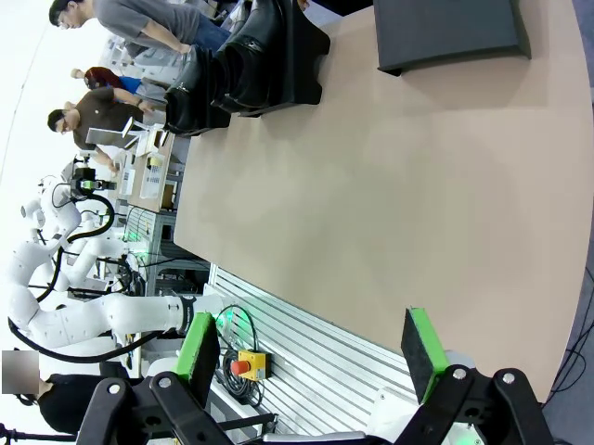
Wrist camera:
The camera is separated from point (27, 148) by 3.360 m.
Measured from the camera, the closer of point (349, 138) and point (66, 36) is point (349, 138).
The estimated depth of point (418, 81) from the camera is 0.457 m.
Seen from the camera, point (434, 362) lies at a depth of 0.097 m.
Point (379, 298) sits 0.476 m from the camera.
In this image, the depth of point (252, 310) is roughly 0.983 m.
The vector from point (252, 310) to point (66, 36) has a length of 5.007 m.
